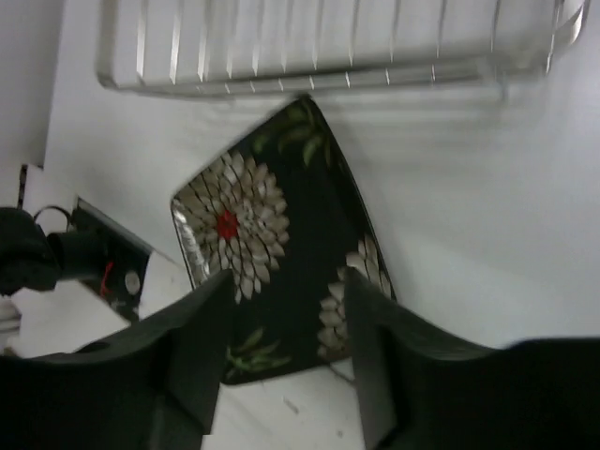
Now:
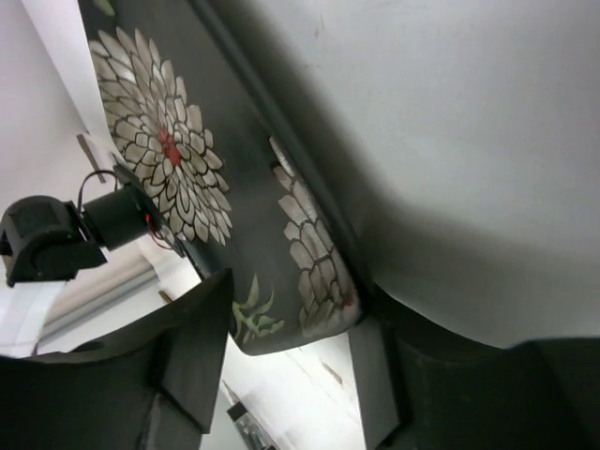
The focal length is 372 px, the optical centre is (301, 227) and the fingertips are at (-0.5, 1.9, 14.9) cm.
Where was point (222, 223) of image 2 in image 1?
[248, 287]
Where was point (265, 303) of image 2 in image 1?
[265, 347]
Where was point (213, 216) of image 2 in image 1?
[239, 280]
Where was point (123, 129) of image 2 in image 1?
[189, 200]
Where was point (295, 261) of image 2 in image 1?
[322, 321]
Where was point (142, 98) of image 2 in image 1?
[227, 192]
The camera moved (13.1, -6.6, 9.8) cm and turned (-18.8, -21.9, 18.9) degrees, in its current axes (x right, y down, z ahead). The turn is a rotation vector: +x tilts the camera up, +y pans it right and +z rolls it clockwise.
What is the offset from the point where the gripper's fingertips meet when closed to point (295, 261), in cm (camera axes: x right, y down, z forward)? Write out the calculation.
In image 1: (322, 321)
Lens distortion: small
With the camera's turn undone = (322, 321) rotated by (18.8, 21.9, -18.9) degrees = (484, 163)
Disparity in x = 484 - 295 = 189 px
Pixels from centre = 484 - 301 = 183 px
Depth = (focal length * move right - pixels from centre * move ahead) / disparity = (372 * 13.1 - 183 * 9.8) / 189 = (4873.2 - 1793.4) / 189 = 3079.8 / 189 = 16.3 cm
Right of the camera = (x - centre x) * depth / focal length = (295 - 301) * 16.3 / 372 = -0.3 cm
Down from the camera = (y - centre y) * depth / focal length = (261 - 227) * 16.3 / 372 = 1.5 cm
Offset = (right, down, depth) - fingertips = (-0.3, 1.5, 16.3) - (-0.5, 1.9, 14.9) = (0.2, -0.4, 1.4) cm
Between the fingers? maybe
